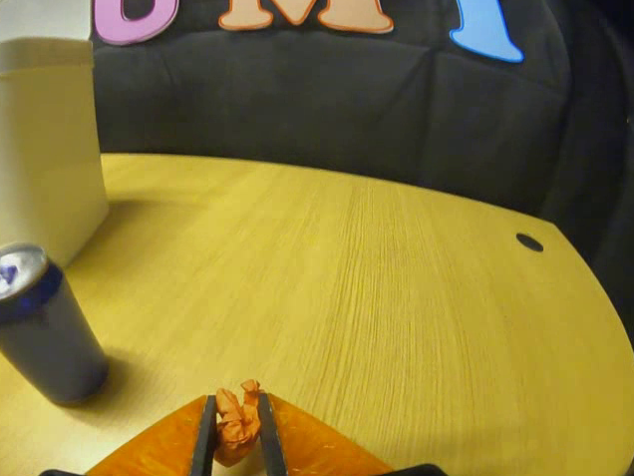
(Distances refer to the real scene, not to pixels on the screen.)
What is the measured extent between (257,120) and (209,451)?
725 millimetres

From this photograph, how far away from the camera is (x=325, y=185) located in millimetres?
594

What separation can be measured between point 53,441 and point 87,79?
406 millimetres

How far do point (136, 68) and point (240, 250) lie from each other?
67.1 centimetres

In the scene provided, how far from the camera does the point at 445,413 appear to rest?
18.9 centimetres

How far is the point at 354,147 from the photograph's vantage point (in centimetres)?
69.2

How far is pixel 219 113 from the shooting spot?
2.274 ft

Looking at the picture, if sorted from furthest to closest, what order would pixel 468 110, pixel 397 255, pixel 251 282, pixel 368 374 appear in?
pixel 468 110, pixel 397 255, pixel 251 282, pixel 368 374

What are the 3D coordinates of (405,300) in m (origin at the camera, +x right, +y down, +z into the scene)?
(0.087, 0.063, 0.303)

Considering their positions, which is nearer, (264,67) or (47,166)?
(47,166)

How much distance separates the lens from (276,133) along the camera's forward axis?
0.70 meters

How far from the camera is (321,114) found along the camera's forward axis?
0.66 meters

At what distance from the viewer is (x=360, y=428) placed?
0.17 metres

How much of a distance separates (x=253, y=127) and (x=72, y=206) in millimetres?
497

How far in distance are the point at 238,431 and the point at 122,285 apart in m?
0.22

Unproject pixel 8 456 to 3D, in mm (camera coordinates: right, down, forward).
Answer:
(-185, 152, 87)

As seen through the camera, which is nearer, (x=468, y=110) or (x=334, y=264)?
(x=334, y=264)

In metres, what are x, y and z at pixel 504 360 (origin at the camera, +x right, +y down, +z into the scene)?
(0.180, 0.110, 0.244)

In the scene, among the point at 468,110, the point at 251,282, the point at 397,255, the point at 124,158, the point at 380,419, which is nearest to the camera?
the point at 380,419

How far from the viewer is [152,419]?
0.499 ft

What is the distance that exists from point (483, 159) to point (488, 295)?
44.2 cm

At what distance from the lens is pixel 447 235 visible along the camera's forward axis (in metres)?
0.47

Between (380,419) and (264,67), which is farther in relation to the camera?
(264,67)
